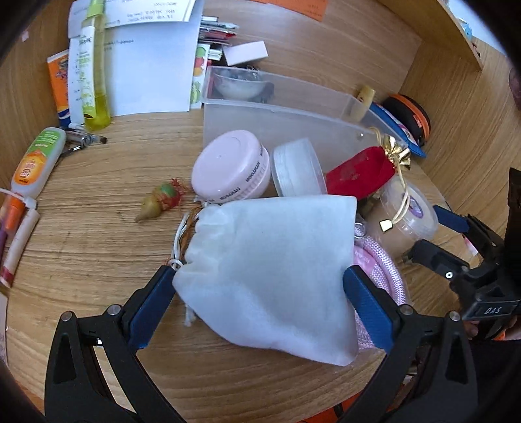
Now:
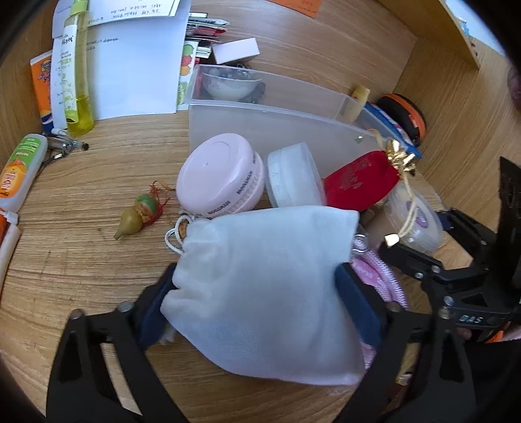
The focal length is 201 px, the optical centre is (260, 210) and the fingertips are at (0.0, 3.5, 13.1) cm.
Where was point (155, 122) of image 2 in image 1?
[169, 119]
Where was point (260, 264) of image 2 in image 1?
[265, 243]
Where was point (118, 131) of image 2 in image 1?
[135, 127]
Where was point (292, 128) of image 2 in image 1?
[298, 126]
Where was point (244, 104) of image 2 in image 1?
[254, 103]
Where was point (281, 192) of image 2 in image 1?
[285, 181]
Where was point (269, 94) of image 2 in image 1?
[277, 94]
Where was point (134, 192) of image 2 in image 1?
[151, 181]
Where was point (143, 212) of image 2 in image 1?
[163, 199]
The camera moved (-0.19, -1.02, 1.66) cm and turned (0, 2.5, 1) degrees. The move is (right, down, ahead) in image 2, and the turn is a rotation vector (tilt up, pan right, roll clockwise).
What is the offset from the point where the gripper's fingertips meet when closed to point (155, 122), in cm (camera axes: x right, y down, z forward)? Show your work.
In image 1: (169, 119)
Lens distortion: too large to triangulate
Estimated depth ≈ 22.2 cm
Right of the camera ≈ -14.0 cm
Down from the camera ≈ -11.7 cm
Offset = (right, down, depth) − fingertips = (-14.0, -11.7, 22.2) − (0.0, 3.5, 13.1) = (-14.0, -15.2, 9.1) cm
Would the fingertips close on that exact spot? no
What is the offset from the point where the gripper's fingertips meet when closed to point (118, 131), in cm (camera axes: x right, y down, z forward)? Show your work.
In image 1: (135, 127)
Lens distortion: too large to triangulate
Estimated depth ≈ 19.3 cm
Right of the camera ≈ -18.0 cm
Down from the camera ≈ -10.0 cm
Offset = (right, down, depth) − fingertips = (-18.0, -10.0, 19.3) − (0.0, 3.5, 13.1) = (-18.0, -13.5, 6.2) cm
Would the fingertips close on that exact spot? no
